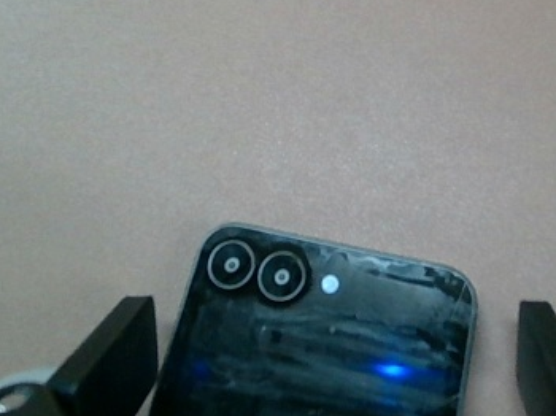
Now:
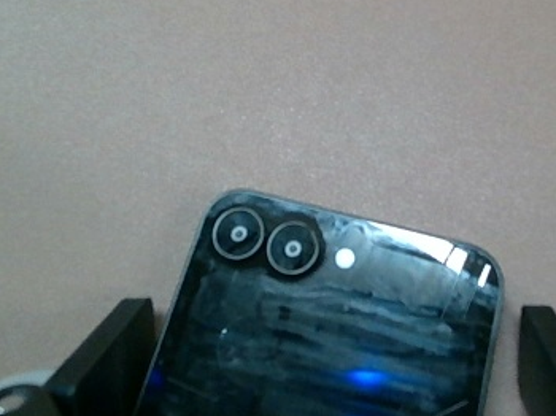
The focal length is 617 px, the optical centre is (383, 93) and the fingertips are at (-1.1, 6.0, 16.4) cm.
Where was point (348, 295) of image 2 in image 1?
[334, 318]
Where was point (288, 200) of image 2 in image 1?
[276, 231]
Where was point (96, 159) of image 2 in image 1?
[99, 196]
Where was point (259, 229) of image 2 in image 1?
[250, 260]
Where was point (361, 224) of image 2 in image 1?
[344, 251]
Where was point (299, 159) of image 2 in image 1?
[287, 189]
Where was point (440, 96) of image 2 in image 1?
[419, 122]
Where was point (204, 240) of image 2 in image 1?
[200, 272]
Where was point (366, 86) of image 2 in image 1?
[348, 117]
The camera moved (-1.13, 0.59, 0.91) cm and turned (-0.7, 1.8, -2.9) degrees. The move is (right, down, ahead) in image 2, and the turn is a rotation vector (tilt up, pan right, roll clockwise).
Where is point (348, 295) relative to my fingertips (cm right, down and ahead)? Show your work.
Same point in image 1: (334, 318)
Lens distortion: small
Without the rotation = (334, 318) rotated by (0.7, -1.8, 2.9) degrees = (304, 307)
Disparity in x = 304 − 348 = -44 px
Pixels from centre = 304 − 383 = -79 px
Depth = (focal length × move right − pixels from centre × move ahead) ÷ disparity = (617 × (-1.13) − (-79) × 0.91) ÷ (-44) = (-697.21 − (-71.89)) ÷ (-44) = -625.32 ÷ (-44) = 14.2 cm
Right of the camera = (x − centre x) × depth ÷ focal length = (348 − 383) × 14.2 ÷ 617 = -0.8 cm
Down from the camera = (y − centre y) × depth ÷ focal length = (295 − 93) × 14.2 ÷ 617 = 4.6 cm
Offset = (right, down, depth) − fingertips = (-0.8, 4.6, 14.2) − (-1.1, 6.0, 16.4) = (0.3, -1.4, -2.2) cm
Between the fingers? maybe
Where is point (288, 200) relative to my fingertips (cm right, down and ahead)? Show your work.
Same point in image 1: (276, 231)
Lens distortion: small
Without the rotation = (276, 231) rotated by (0.7, -1.8, 2.9) degrees = (250, 218)
Disparity in x = 250 − 288 = -38 px
Pixels from centre = 250 − 383 = -133 px
Depth = (focal length × move right − pixels from centre × move ahead) ÷ disparity = (617 × (-1.13) − (-133) × 0.91) ÷ (-38) = (-697.21 − (-121.03)) ÷ (-38) = -576.18 ÷ (-38) = 15.2 cm
Right of the camera = (x − centre x) × depth ÷ focal length = (288 − 383) × 15.2 ÷ 617 = -2.3 cm
Down from the camera = (y − centre y) × depth ÷ focal length = (200 − 93) × 15.2 ÷ 617 = 2.6 cm
Offset = (right, down, depth) − fingertips = (-2.3, 2.6, 15.2) − (-1.1, 6.0, 16.4) = (-1.2, -3.4, -1.2) cm
Between the fingers? no
